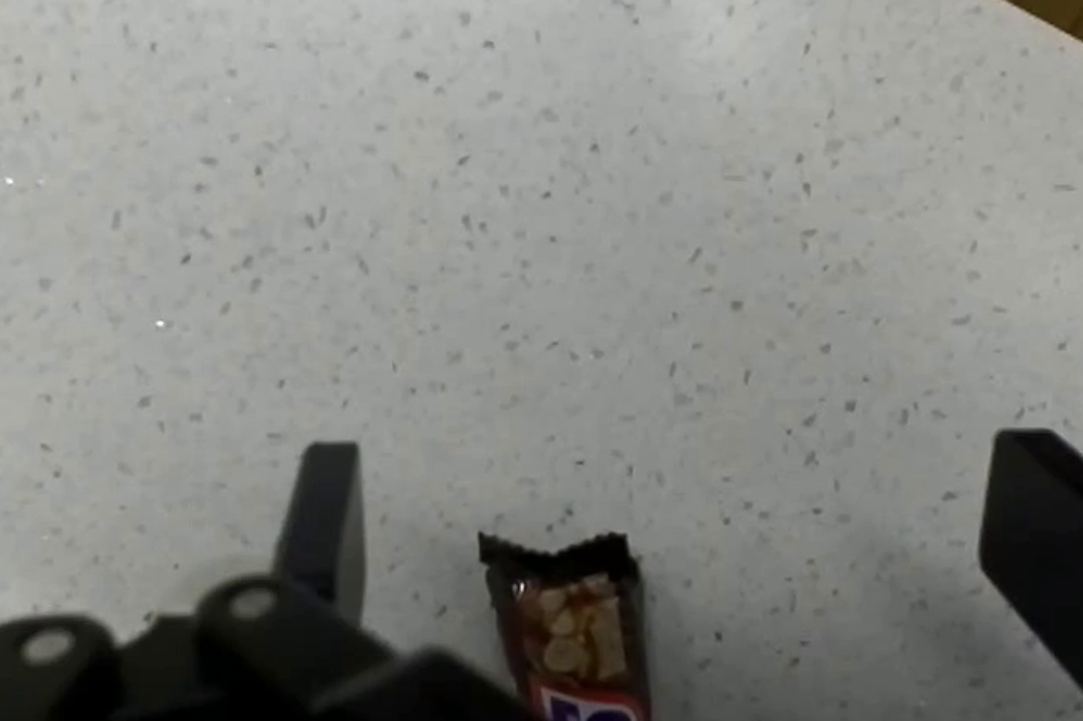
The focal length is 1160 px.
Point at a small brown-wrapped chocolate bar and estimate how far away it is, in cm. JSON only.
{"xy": [567, 596], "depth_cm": 24.7}
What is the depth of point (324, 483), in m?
0.145
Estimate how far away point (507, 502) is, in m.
0.267
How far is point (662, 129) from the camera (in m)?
0.257
